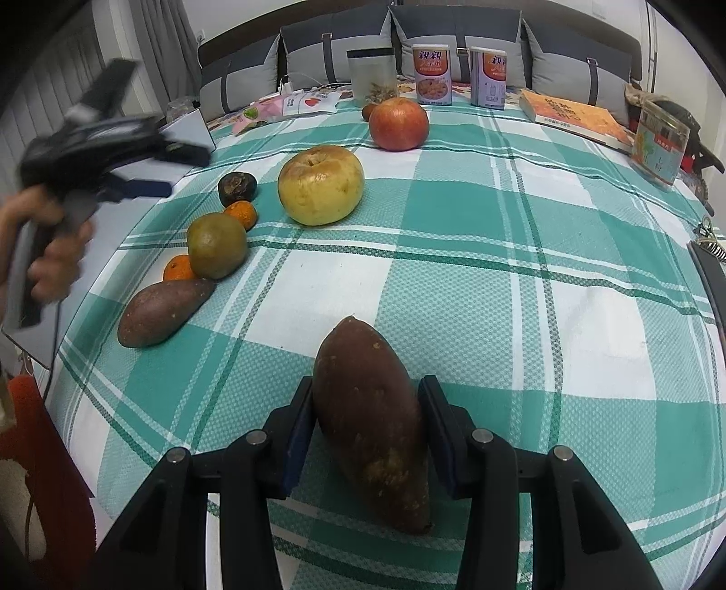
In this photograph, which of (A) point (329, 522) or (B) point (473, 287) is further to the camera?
(B) point (473, 287)

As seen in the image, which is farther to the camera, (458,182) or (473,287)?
(458,182)

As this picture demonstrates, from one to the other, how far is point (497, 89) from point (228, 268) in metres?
0.492

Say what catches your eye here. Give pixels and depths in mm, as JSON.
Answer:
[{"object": "large sweet potato", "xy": [372, 427], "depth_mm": 85}, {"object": "smaller sweet potato", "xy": [164, 311], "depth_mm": 150}, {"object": "checked bedspread", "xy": [499, 282], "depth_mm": 152}]

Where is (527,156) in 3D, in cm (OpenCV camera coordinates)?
(18.0, -17.4, 23.9)

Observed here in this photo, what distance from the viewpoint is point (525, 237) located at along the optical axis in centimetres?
17.0

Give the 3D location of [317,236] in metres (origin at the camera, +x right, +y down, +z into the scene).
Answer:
(-0.037, -0.056, 0.200)

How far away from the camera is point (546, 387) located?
0.370 feet

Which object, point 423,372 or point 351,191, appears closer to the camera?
point 423,372

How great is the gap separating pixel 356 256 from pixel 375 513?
14.7 cm

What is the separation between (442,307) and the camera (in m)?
0.148

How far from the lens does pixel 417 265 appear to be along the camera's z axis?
6.62 inches

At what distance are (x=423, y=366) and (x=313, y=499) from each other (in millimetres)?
81

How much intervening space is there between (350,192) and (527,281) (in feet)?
0.427

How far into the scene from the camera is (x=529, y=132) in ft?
0.937

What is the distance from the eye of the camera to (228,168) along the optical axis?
1.079ft

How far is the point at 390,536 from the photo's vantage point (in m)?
0.088

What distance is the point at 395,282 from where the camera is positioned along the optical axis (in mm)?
162
